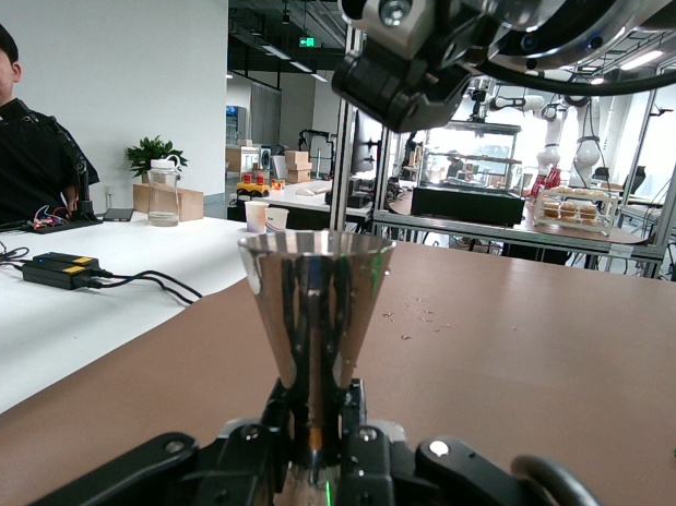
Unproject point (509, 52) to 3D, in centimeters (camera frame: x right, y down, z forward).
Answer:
(9.2, -10.8, 22.6)

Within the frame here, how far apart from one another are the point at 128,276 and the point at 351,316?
2.553ft

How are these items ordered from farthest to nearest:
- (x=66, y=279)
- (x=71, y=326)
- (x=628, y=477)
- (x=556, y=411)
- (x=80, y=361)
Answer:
(x=66, y=279) > (x=71, y=326) > (x=80, y=361) > (x=556, y=411) > (x=628, y=477)

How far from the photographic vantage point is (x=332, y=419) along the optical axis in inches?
4.98

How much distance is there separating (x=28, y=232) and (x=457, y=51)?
1.196m

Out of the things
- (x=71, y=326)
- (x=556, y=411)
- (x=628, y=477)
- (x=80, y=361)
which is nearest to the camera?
(x=628, y=477)

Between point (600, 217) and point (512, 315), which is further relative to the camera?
point (600, 217)

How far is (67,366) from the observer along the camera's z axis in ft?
1.657

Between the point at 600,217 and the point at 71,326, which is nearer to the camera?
the point at 71,326

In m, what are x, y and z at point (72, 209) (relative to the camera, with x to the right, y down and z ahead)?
(-0.773, -0.125, 1.239)

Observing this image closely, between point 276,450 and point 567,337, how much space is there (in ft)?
2.316

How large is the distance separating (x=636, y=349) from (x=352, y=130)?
0.972 meters

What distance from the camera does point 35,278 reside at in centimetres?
76.0

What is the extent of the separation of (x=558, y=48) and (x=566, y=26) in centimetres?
1.0

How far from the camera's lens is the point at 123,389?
17.79 inches

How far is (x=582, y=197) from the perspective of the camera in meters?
1.916

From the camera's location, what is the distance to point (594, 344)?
0.681 metres

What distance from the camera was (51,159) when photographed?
118.8cm

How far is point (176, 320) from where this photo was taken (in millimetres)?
633

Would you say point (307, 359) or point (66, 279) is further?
point (66, 279)

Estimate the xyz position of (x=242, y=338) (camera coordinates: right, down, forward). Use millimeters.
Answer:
(-133, 121, 595)

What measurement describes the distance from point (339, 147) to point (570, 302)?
812mm

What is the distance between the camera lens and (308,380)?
4.66 inches
